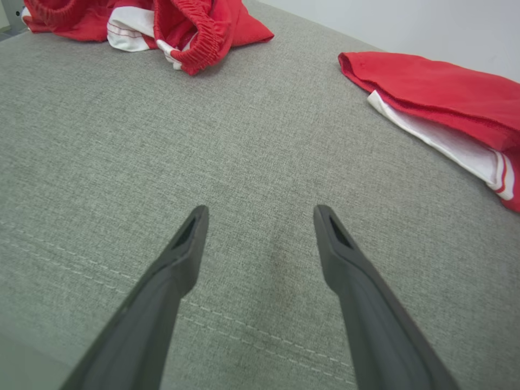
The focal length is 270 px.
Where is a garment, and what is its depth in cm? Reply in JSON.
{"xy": [194, 45], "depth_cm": 17.5}
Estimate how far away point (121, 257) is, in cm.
13.2
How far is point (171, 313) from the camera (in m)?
0.073
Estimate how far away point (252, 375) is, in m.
0.124
